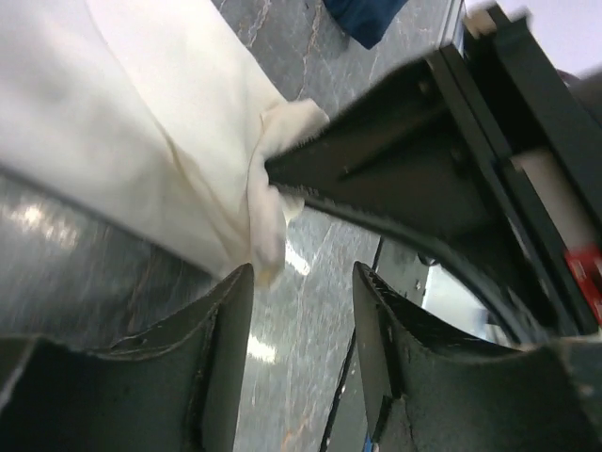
Operator: Left/right offset of the dark navy cloth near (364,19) with respect to the end effector?
a. left by 1.5 inches
b. right by 1.5 inches
Robot: b
Operator: How far does the arm still need to advance before the fingertips are even with the dark navy cloth?
a. 2.4 inches
b. 1.5 inches
c. 3.9 inches
d. 6.2 inches
Robot: d
